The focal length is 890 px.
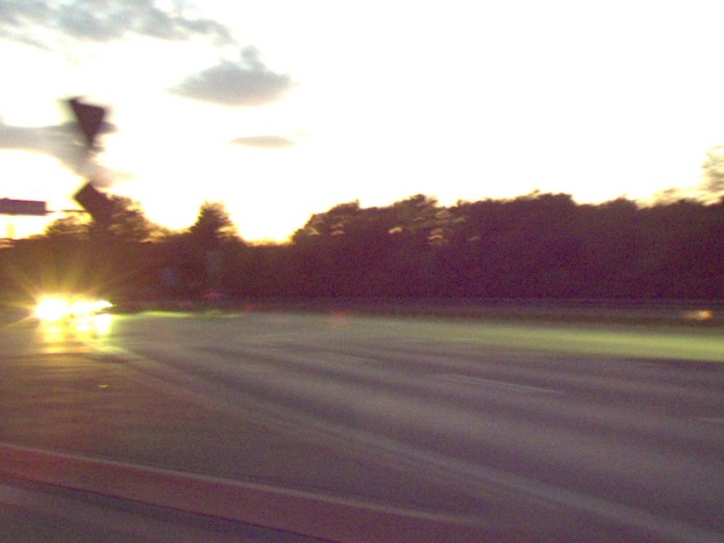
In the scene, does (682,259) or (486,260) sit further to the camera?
(486,260)

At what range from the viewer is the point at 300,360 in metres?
18.7

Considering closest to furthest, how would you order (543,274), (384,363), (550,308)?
(384,363), (550,308), (543,274)

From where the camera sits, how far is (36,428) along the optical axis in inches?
339

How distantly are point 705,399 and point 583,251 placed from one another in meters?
45.3

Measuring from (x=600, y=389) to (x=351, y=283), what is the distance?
61.1 m

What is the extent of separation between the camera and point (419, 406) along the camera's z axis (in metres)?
10.7

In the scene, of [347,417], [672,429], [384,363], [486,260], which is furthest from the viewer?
[486,260]

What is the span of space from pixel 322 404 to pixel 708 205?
3707 centimetres

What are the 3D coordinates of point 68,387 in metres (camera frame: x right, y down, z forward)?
(-3.92, 1.54, 12.41)

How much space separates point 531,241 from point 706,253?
1215cm

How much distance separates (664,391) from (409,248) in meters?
57.1

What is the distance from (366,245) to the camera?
72.4 m

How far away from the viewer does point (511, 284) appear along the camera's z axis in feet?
176

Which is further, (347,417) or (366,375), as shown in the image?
(366,375)

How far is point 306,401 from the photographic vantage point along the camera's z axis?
11658mm

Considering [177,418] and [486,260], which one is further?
[486,260]

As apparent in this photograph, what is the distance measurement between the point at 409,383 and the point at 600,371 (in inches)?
134

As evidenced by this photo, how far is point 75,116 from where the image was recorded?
25.9 ft

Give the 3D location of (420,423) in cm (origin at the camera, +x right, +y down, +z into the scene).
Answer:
(64, 156, 932)

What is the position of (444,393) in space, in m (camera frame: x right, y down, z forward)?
(1.15, 1.62, 12.04)

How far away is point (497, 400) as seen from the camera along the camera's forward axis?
1114 centimetres

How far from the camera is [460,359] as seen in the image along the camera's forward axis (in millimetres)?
17907
